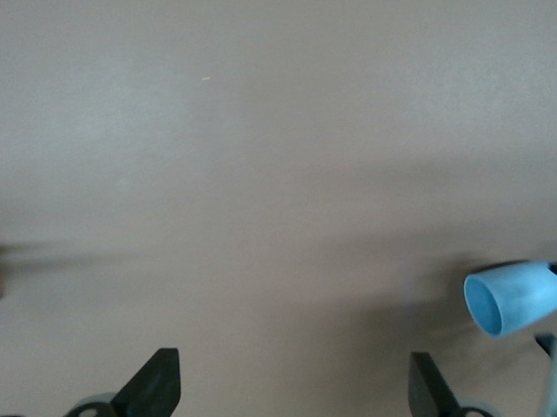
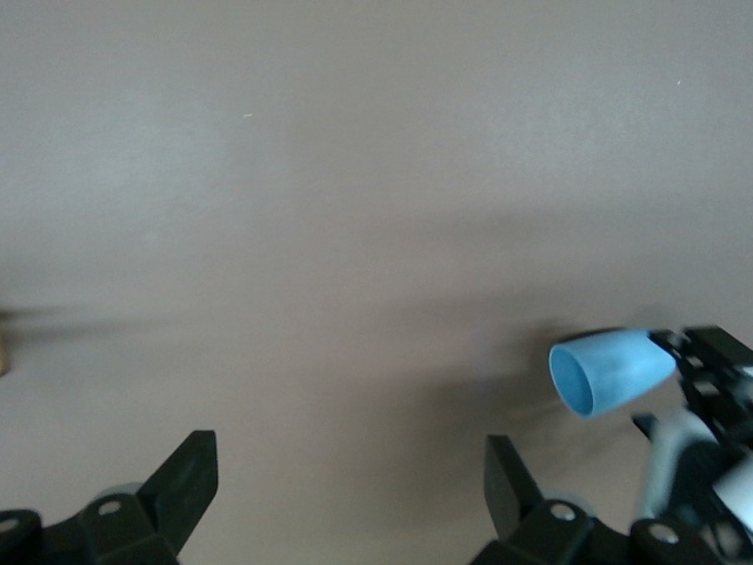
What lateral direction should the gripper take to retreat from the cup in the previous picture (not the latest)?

Left

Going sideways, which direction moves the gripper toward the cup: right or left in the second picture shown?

Right

